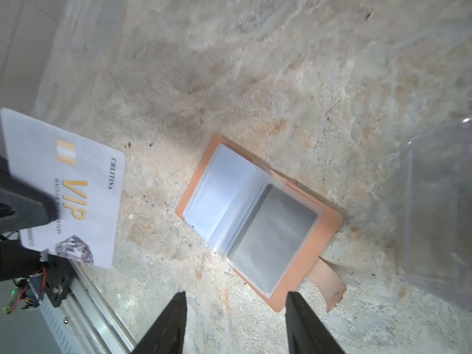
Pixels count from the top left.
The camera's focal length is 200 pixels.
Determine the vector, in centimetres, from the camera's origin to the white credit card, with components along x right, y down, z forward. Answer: (-10.6, 0.1, 12.4)
